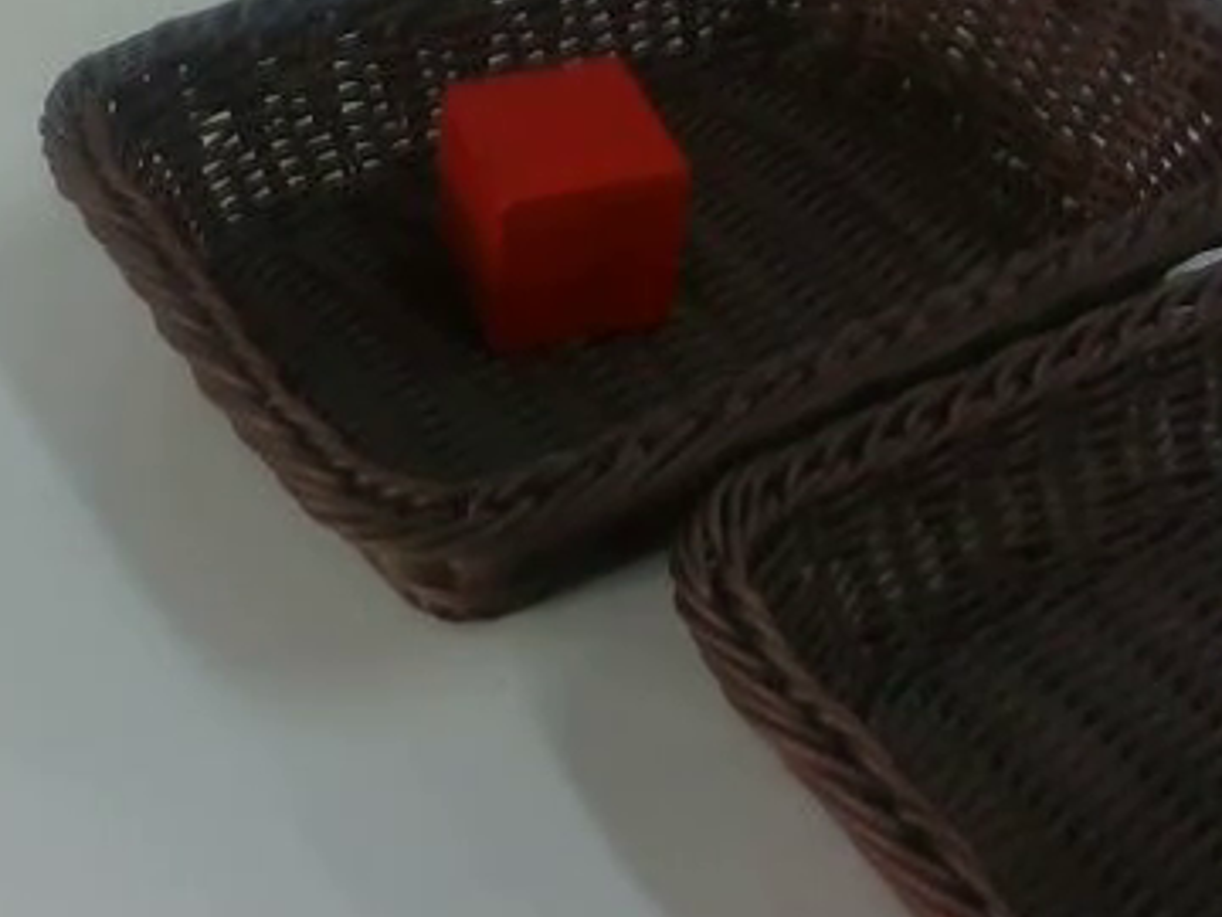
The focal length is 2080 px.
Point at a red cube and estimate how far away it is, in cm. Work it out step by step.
Position in the image: (561, 171)
Opposite edges: (545, 68), (589, 333)
Span in pixels = sqrt((589 - 545)^2 + (333 - 68)^2) = 269 px
Real span ≈ 6.8 cm
Depth = focal length * real span / span in pixels = 2080 * 6.8 / 269 = 52.6 cm
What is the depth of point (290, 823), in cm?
46.5
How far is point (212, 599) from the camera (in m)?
0.51
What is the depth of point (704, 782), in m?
0.47
